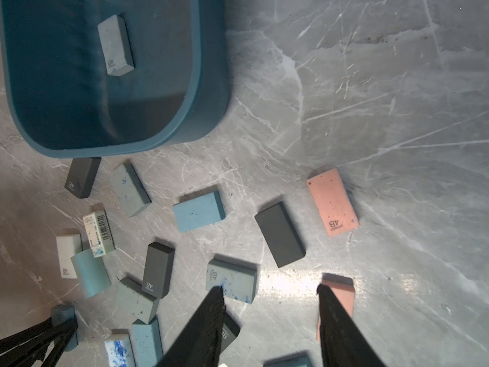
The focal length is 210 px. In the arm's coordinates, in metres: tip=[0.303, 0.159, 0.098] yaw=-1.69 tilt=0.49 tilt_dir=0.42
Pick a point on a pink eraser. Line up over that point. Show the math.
Pink eraser: pixel (327, 190)
Going straight down, the gripper lands at: (297, 239)
Error right in the image ≈ 0.022 m
Error up in the image ≈ 0.038 m
Image right, in the arm's axes = (cos(yaw), sin(yaw)) = (cos(-1.69), sin(-1.69)) = (-0.119, -0.993)
Image up, in the arm's axes = (-sin(yaw), cos(yaw)) = (0.993, -0.119)
Move = error right × image right + error up × image up = 0.022 × (-0.119, -0.993) + 0.038 × (0.993, -0.119) = (0.035, -0.026) m
Target = tip + move = (0.303, 0.159) + (0.035, -0.026) = (0.338, 0.133) m
Distance to move = √(0.035² + (-0.026)²) = 0.044 m
Lined up already (within 0.02 m)? 0.044 ≥ 0.02, so no
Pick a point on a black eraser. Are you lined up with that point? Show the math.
Black eraser: pixel (274, 222)
Going straight down, the gripper lands at: (297, 239)
Error right in the image ≈ -0.020 m
Error up in the image ≈ 0.012 m
Image right, in the arm's axes = (cos(yaw), sin(yaw)) = (cos(-1.69), sin(-1.69)) = (-0.119, -0.993)
Image up, in the arm's axes = (-sin(yaw), cos(yaw)) = (0.993, -0.119)
Move = error right × image right + error up × image up = -0.020 × (-0.119, -0.993) + 0.012 × (0.993, -0.119) = (0.014, 0.018) m
Target = tip + move = (0.303, 0.159) + (0.014, 0.018) = (0.317, 0.177) m
Distance to move = √(0.014² + 0.018²) = 0.023 m
Lined up (within 0.02 m)? 0.023 ≥ 0.02, so no
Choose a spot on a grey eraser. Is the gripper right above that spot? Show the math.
Grey eraser: pixel (113, 31)
Going straight down, the gripper lands at: (297, 239)
Error right in the image ≈ -0.172 m
Error up in the image ≈ 0.169 m
Image right, in the arm's axes = (cos(yaw), sin(yaw)) = (cos(-1.69), sin(-1.69)) = (-0.119, -0.993)
Image up, in the arm's axes = (-sin(yaw), cos(yaw)) = (0.993, -0.119)
Move = error right × image right + error up × image up = -0.172 × (-0.119, -0.993) + 0.169 × (0.993, -0.119) = (0.188, 0.151) m
Target = tip + move = (0.303, 0.159) + (0.188, 0.151) = (0.491, 0.310) m
Distance to move = √(0.188² + 0.151²) = 0.241 m
Lined up (within 0.02 m)? 0.241 ≥ 0.02, so no
